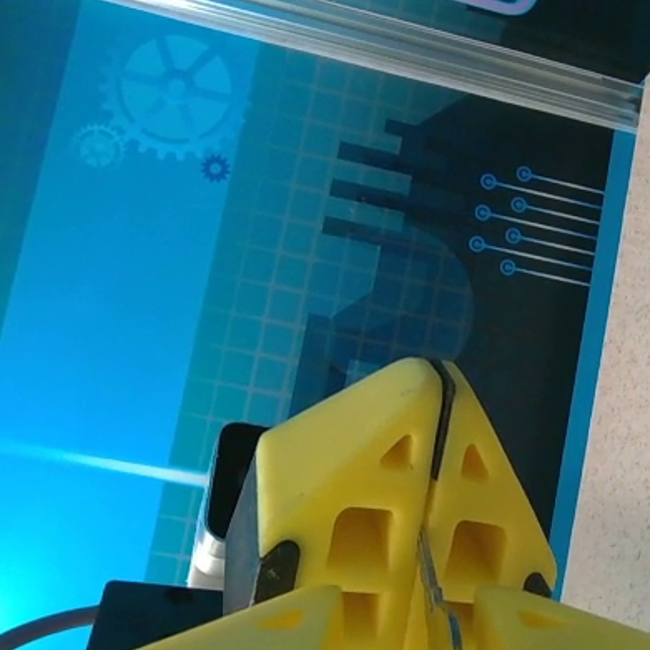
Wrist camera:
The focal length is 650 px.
(1) How far is the thin key at (428, 566) laterally from where the fingertips are?
Solution: 0.3 cm to the right.
(2) If we only count the gripper's forward direction, how far is the thin key at (428, 566) from the fingertips?
Solution: 1.1 cm.
